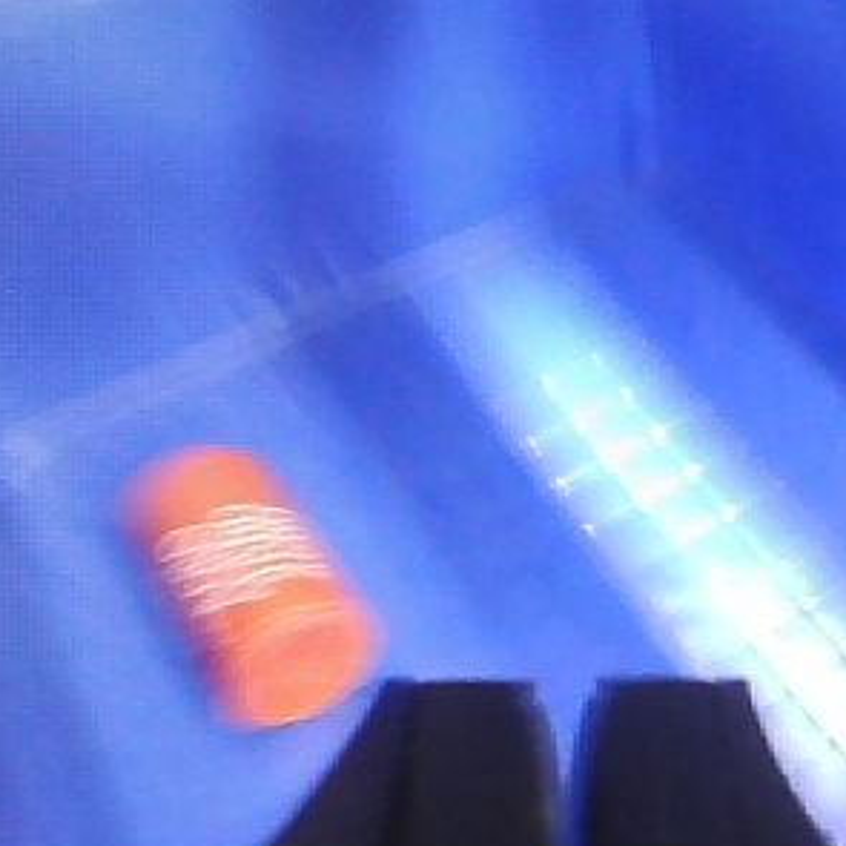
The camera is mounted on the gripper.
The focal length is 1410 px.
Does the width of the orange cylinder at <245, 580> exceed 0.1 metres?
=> No
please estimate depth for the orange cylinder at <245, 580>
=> Approx. 43 centimetres
